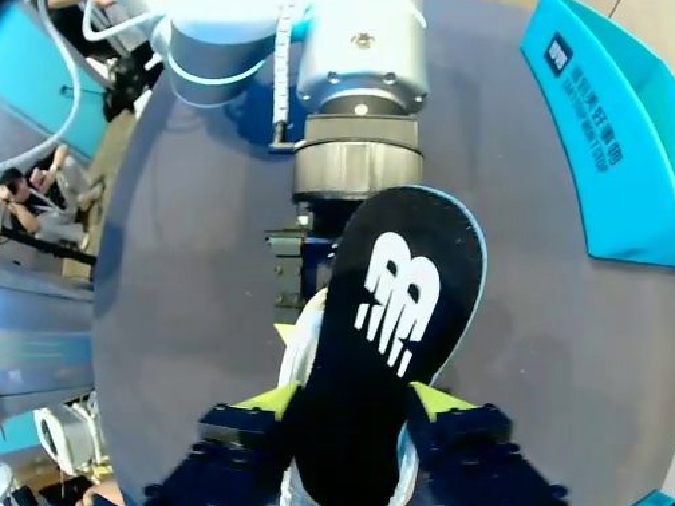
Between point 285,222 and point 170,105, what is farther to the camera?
point 170,105

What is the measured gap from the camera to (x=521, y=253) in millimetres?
233

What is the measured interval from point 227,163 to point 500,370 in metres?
0.360

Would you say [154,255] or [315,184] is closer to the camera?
[315,184]

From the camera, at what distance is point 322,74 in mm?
151

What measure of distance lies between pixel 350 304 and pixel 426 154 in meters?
0.214

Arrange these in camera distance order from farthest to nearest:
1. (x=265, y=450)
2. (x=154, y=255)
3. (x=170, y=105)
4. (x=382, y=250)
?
(x=170, y=105), (x=154, y=255), (x=382, y=250), (x=265, y=450)

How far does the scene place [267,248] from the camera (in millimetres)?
269

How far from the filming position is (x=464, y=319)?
94mm

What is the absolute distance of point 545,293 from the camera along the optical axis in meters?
0.220

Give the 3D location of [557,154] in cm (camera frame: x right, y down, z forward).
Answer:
(26.2, -12.9, 25.1)

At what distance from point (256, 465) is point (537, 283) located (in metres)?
0.274

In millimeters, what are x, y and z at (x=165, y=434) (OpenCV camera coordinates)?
(-213, 208, 239)

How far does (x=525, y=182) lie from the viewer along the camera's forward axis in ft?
0.815

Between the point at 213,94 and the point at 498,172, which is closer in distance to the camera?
the point at 213,94

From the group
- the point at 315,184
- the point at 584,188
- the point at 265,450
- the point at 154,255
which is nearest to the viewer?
the point at 265,450

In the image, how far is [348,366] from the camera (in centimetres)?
12.1

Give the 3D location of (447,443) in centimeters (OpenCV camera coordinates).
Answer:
(3.2, 5.6, 6.4)

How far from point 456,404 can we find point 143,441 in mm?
385

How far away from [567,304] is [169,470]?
0.501 meters

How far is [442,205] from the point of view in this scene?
0.091 metres

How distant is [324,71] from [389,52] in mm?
42

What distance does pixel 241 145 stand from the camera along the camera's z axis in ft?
1.001
